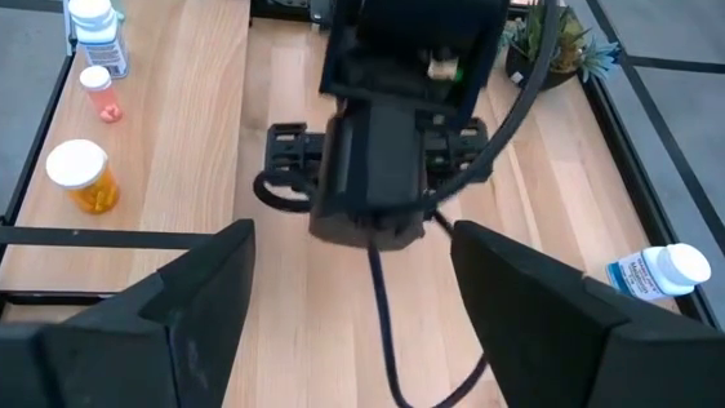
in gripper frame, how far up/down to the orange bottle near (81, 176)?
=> Go 0.069m down.
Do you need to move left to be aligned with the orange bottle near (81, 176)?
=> yes
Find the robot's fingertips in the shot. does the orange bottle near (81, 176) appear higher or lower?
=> In the shot, the orange bottle near (81, 176) appears higher than the robot's fingertips.
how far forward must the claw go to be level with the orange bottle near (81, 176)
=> About 0.219m along the axis.
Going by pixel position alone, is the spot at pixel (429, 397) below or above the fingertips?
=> In the image, the spot at pixel (429, 397) is below the fingertips.
